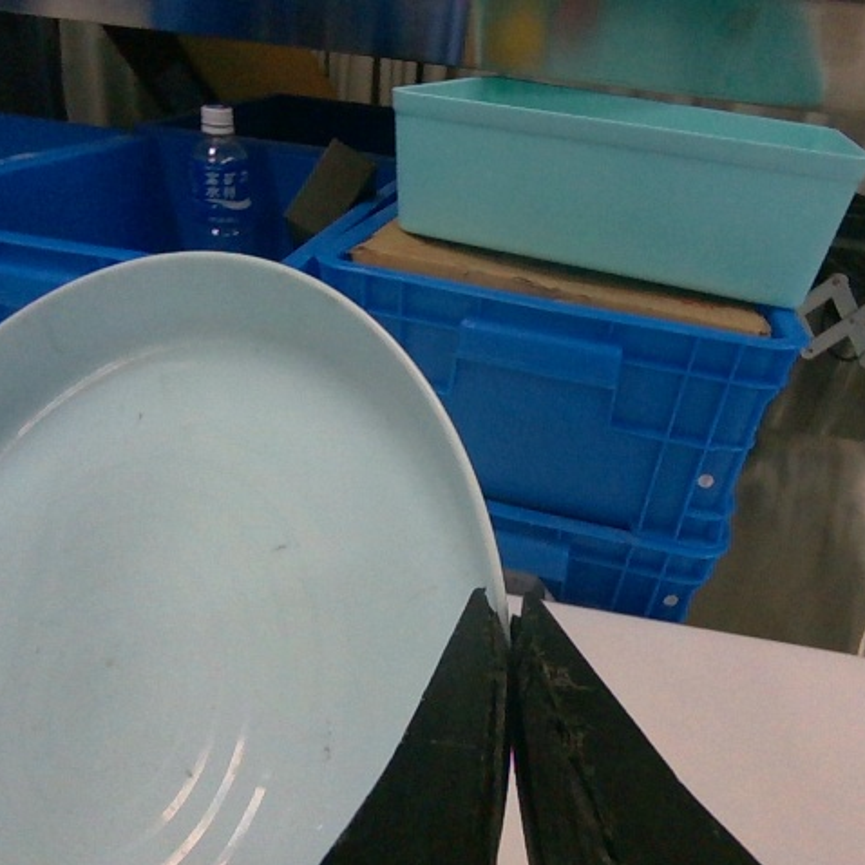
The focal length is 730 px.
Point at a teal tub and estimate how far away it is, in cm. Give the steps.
Pixel: (722, 203)
Edges: (398, 153), (838, 222)
Apparent size = sqrt((838 - 398)^2 + (222 - 153)^2) = 445 px
Actual size ≈ 29.8 cm
Distance from the camera = focal length * actual size / apparent size = 730 * 29.8 / 445 = 48.9 cm
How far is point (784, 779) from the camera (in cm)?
41.9
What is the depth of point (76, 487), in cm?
16.4
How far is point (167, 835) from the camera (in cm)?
12.4
